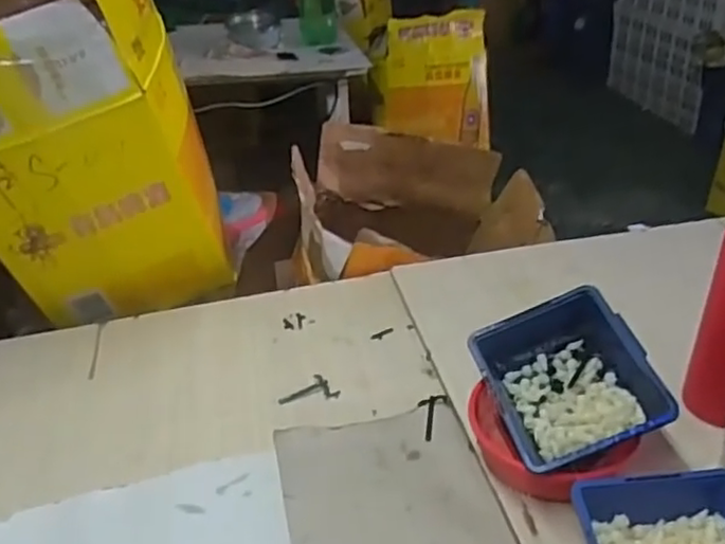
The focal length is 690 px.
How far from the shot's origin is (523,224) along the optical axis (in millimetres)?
1007

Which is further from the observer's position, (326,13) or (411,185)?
(326,13)

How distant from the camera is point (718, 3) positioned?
2133 mm

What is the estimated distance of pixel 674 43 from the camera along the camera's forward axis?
2415 mm

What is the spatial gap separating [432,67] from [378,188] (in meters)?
0.77

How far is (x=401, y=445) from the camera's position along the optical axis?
0.61 metres

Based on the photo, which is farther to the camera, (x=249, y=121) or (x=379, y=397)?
(x=249, y=121)

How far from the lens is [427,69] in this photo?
5.580ft

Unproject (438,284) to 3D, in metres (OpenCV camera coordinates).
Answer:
(0.089, 0.014, 0.808)

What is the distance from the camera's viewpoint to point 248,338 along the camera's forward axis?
0.75 m

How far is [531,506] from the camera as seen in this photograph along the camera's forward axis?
1.780ft

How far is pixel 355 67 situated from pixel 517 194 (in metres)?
0.76

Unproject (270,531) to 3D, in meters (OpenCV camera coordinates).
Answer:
(-0.072, 0.204, 0.541)

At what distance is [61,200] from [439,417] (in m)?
0.45

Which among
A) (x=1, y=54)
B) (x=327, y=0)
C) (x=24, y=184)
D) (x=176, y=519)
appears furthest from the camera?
(x=327, y=0)

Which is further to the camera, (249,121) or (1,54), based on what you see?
(249,121)

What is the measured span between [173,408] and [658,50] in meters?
2.41

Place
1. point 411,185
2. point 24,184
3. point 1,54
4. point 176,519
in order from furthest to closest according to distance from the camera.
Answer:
point 411,185 → point 24,184 → point 1,54 → point 176,519

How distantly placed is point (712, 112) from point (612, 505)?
7.086ft

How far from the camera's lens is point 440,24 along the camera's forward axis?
1.67 meters

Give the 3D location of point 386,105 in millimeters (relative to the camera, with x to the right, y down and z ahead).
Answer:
(61, -420, 1737)

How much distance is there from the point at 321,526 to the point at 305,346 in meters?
0.23

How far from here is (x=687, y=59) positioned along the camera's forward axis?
7.675 feet
